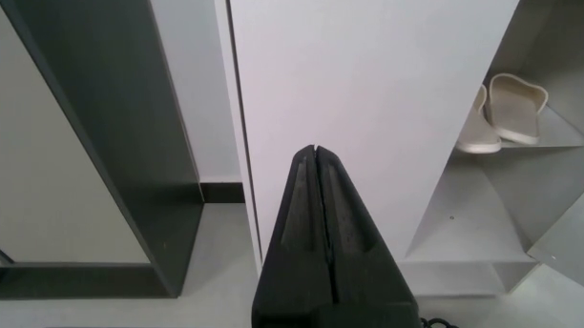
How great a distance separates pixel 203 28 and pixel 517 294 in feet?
2.582

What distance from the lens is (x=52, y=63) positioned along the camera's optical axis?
1.012 feet

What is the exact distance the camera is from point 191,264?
69.0 centimetres

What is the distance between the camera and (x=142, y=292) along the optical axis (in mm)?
618

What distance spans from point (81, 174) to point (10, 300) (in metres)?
0.470

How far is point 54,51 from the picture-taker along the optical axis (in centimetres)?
31.1

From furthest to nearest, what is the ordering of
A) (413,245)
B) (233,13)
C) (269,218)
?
(413,245), (269,218), (233,13)

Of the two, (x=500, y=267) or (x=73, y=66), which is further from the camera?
(x=500, y=267)

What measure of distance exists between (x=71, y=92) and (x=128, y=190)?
0.157 meters

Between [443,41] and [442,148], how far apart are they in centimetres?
12.8

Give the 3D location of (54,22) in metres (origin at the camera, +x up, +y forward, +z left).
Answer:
(0.139, 0.312, 0.233)

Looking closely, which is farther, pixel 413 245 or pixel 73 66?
pixel 413 245

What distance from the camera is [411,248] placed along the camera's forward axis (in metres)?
0.555

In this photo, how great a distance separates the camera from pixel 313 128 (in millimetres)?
342

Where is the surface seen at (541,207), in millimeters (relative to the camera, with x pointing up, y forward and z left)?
(-70, 514, -402)

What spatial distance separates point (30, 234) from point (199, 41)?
0.403 metres

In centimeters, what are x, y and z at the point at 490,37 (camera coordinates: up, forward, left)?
(11.0, 28.1, -17.3)

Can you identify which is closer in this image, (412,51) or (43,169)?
(412,51)

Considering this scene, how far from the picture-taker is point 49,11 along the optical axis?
30.5 cm

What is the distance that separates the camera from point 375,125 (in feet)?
1.120

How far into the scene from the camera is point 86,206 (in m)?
0.429

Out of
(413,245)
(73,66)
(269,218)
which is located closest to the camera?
(73,66)

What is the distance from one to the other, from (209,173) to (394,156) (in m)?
0.498
